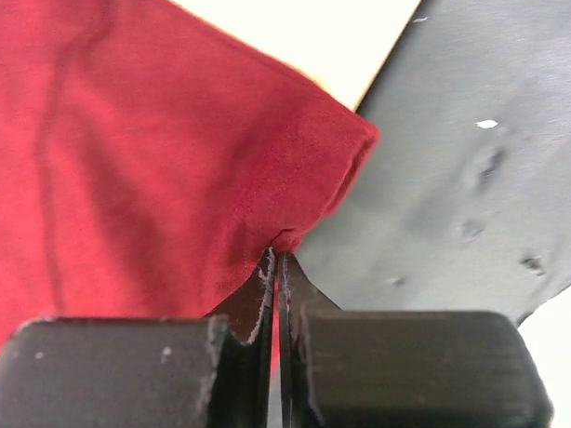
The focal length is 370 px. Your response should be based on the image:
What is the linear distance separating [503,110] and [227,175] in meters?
0.094

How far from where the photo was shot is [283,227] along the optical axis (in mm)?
133

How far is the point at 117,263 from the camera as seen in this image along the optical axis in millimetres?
157

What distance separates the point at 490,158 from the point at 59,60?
5.87 inches

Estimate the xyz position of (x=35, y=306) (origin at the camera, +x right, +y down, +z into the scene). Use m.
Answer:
(-0.127, 0.047, 0.184)

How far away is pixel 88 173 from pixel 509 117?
5.90 inches

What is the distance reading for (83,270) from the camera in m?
0.164

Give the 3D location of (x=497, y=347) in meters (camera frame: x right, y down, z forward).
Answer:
(0.019, 0.012, 0.033)

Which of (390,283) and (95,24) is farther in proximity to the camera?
(390,283)

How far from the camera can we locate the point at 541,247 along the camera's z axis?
5.29 inches

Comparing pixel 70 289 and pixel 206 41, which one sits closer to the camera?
pixel 206 41

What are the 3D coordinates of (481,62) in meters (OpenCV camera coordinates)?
(0.058, -0.045, 0.108)

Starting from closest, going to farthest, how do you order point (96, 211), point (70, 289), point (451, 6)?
point (451, 6), point (96, 211), point (70, 289)

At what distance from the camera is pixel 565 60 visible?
0.104 meters

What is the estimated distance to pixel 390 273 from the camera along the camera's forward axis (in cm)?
15.1

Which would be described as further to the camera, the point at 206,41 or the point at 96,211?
the point at 96,211

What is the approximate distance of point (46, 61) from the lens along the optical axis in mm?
124

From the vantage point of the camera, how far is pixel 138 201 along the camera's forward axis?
0.143 m

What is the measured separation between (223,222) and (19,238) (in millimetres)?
101

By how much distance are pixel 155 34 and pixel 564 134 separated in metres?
0.134

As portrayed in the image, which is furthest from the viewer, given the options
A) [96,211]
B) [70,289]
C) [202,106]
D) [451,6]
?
[70,289]

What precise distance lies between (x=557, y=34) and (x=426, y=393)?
0.381ft

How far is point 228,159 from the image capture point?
0.430ft
